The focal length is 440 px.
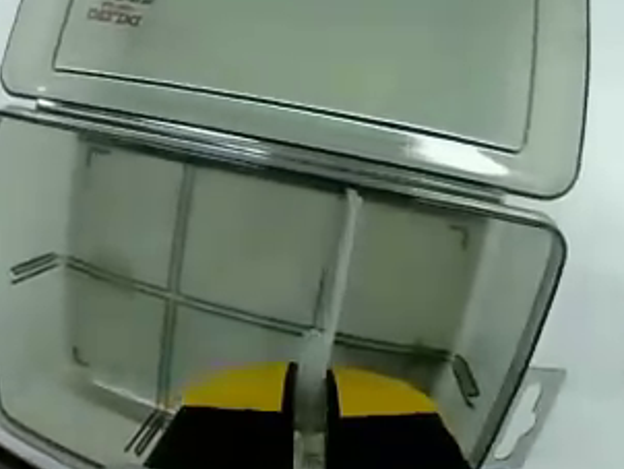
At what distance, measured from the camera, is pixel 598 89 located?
125 mm

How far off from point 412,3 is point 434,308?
99 millimetres

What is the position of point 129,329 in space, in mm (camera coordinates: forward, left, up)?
(158, 71, -39)

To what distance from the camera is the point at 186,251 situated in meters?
0.148

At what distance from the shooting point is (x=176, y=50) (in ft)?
0.362

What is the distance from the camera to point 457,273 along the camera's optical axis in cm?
14.2

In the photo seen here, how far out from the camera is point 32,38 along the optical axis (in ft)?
0.334

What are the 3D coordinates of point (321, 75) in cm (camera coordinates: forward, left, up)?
(11.0, -0.3, 4.2)

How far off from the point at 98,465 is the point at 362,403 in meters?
0.099

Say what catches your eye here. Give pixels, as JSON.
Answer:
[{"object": "thin clear divider", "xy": [337, 267]}, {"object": "clear plastic compartment box", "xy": [13, 288]}]

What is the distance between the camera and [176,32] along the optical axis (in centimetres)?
11.0

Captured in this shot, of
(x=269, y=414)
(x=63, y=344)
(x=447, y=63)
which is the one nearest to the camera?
(x=269, y=414)

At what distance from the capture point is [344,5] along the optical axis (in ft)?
0.356

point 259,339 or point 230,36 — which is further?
point 259,339

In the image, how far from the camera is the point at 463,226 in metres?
0.139

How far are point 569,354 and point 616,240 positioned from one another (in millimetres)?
47

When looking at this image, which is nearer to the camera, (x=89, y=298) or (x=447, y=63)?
(x=447, y=63)

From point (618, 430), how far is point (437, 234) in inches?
5.55
